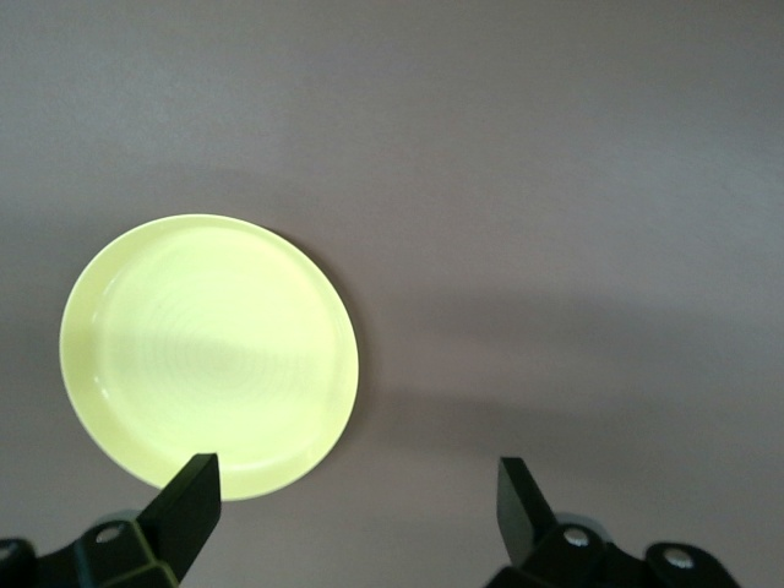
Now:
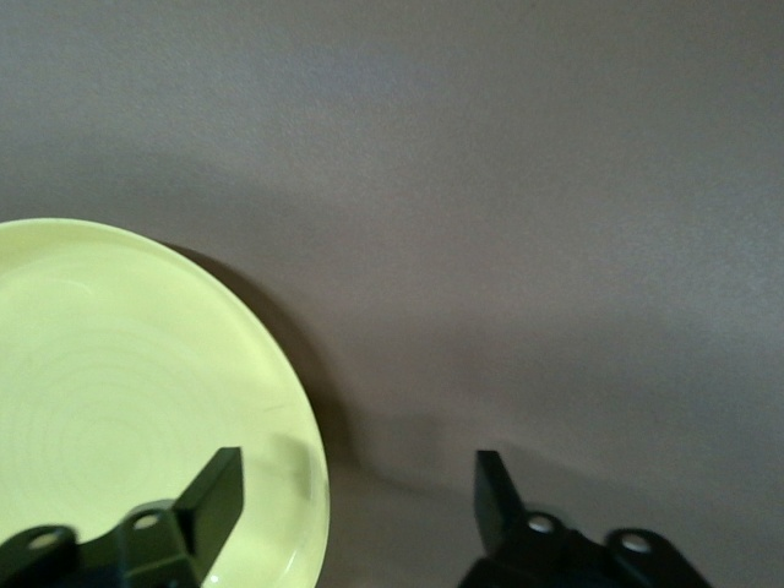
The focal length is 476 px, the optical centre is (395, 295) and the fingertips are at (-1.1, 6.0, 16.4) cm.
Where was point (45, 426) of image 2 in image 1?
[175, 343]
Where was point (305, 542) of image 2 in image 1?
[336, 406]
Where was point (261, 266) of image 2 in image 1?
[295, 226]
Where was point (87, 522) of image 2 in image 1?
[209, 398]
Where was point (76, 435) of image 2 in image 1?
[195, 345]
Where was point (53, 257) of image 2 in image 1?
[172, 239]
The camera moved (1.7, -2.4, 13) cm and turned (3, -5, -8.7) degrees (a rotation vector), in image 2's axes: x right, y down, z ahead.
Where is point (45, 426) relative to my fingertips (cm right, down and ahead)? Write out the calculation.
Same point in image 1: (175, 343)
Lens distortion: small
With the camera's turn undone = (175, 343) rotated by (-3, 5, 8.7) degrees = (216, 336)
Shift in x = 216 - 45 = 171 px
Pixels from centre = 216 - 395 = -179 px
Depth = (focal length × move right - pixels from centre × move ahead) / shift = (476 × 1.7 - (-179) × 13) / 171 = (809.2 - (-2327)) / 171 = 3136.2 / 171 = 18.3 cm
Right of the camera ≈ -13.6 cm
Down from the camera ≈ 5.1 cm
Offset = (right, down, depth) - fingertips = (-13.6, 5.1, 18.3) - (-1.1, 6.0, 16.4) = (-12.5, -0.9, 1.9) cm
Between the fingers? no
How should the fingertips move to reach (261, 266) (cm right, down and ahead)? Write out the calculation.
Same point in image 1: (295, 226)
Lens distortion: small
With the camera's turn undone = (295, 226) rotated by (-3, 5, 8.7) degrees = (347, 241)
Shift in x = 347 - 261 = 86 px
Pixels from centre = 347 - 395 = -48 px
Depth = (focal length × move right - pixels from centre × move ahead) / shift = (476 × 1.7 - (-48) × 13) / 86 = (809.2 - (-624)) / 86 = 1433.2 / 86 = 16.7 cm
Right of the camera = (x - centre x) × depth / focal length = (261 - 395) × 16.7 / 476 = -4.7 cm
Down from the camera = (y - centre y) × depth / focal length = (266 - 295) × 16.7 / 476 = -1.0 cm
Offset = (right, down, depth) - fingertips = (-4.7, -1.0, 16.7) - (-1.1, 6.0, 16.4) = (-3.6, -7.0, 0.3) cm
Between the fingers? no
